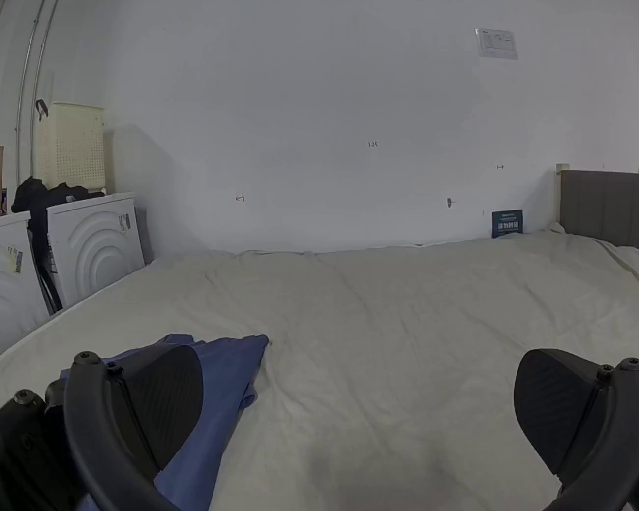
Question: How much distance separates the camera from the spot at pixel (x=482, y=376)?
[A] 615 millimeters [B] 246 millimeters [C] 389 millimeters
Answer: C

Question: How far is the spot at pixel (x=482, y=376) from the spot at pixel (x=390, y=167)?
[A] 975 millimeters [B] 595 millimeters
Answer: A

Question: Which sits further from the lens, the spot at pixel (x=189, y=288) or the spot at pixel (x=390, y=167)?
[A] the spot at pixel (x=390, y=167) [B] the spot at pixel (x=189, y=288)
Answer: A

